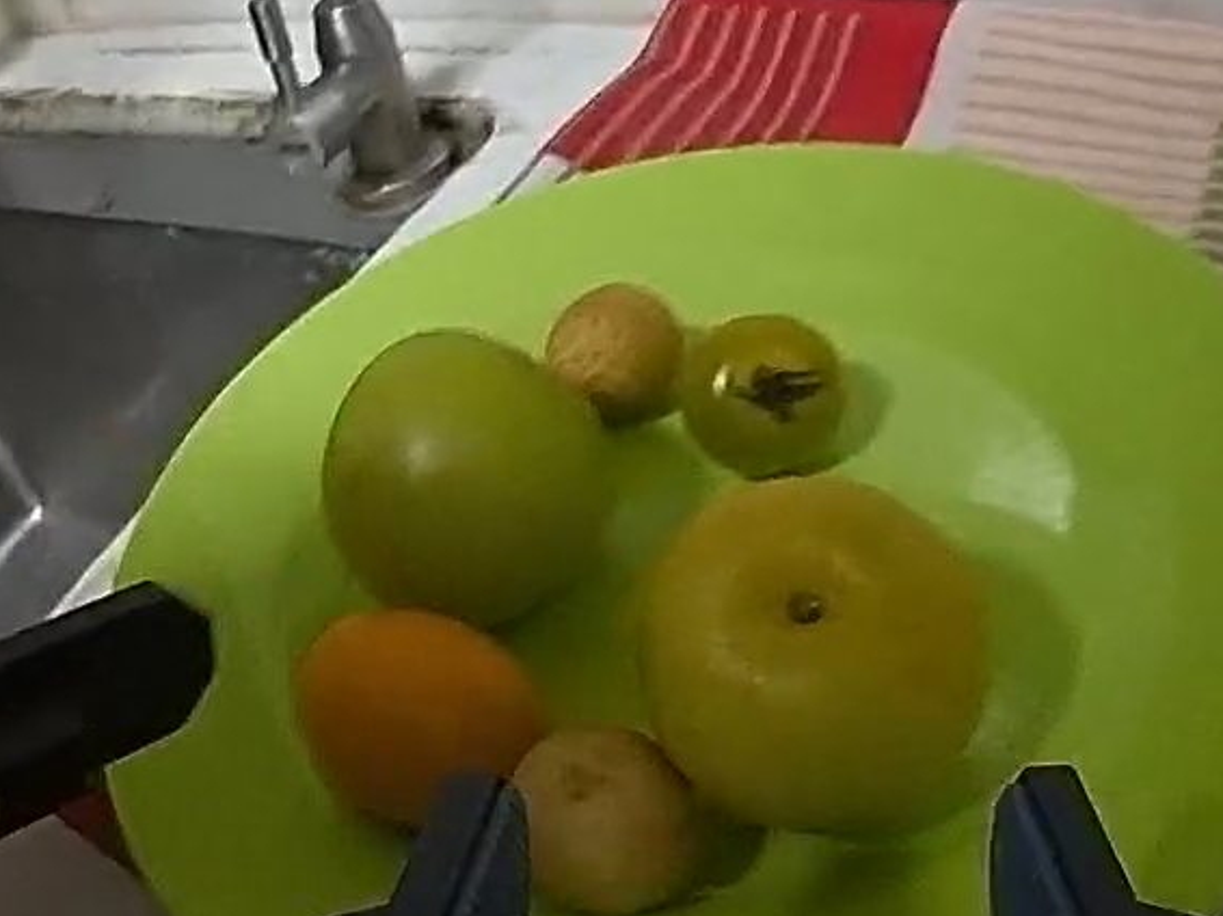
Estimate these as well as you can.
Q1. If a scanner read the photo column by column starting from the left, which would it reach first: the pear or the brown fruit located at column 606, row 822?
A1. the brown fruit

Q2. Seen from the camera, which direction should I sweep my arm to get from the pear over to the orange located at column 422, row 714: left or right?
A2. left

Q3. If y counts upward from the bottom of the image, does min(y of the pear, y of the brown fruit located at column 606, row 822) equal the y of the pear?
A3. no

Q4. If this camera image were flipped horizontally twice, which side of the orange located at column 422, row 714 would the brown fruit located at column 606, row 822 be on: left or right?
A4. right

